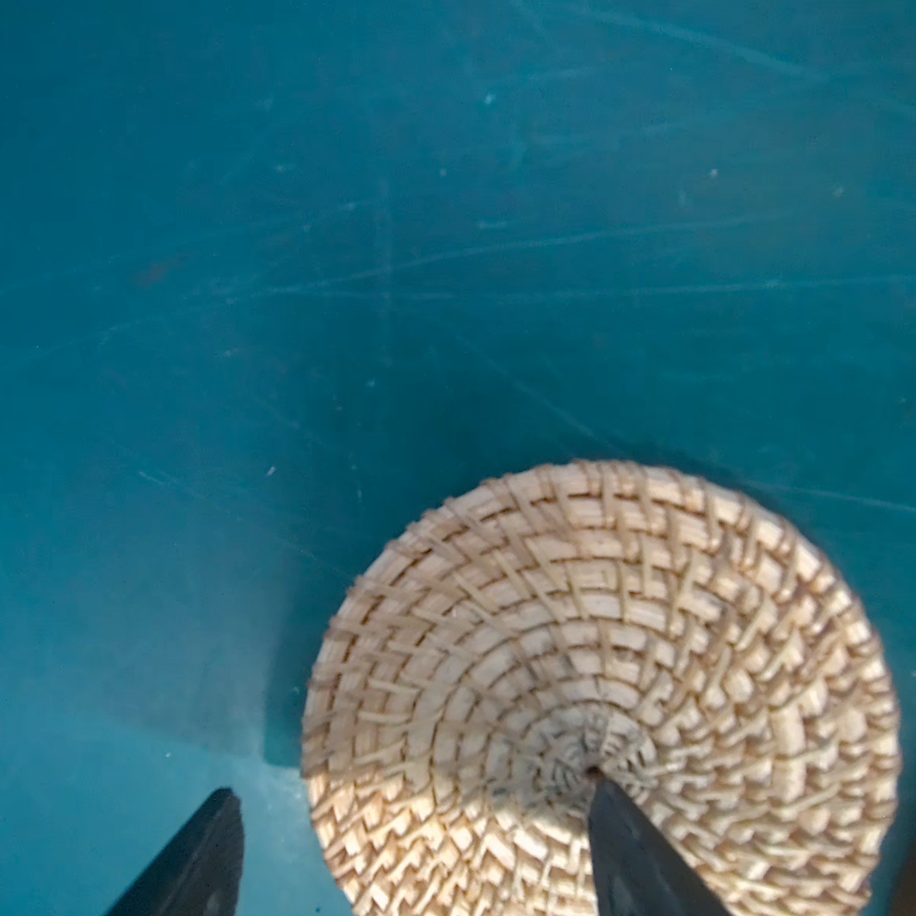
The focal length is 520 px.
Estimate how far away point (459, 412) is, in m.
0.091
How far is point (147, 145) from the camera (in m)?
0.089
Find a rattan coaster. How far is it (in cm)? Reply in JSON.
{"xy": [602, 656], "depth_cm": 9.0}
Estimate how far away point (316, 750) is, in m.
0.099
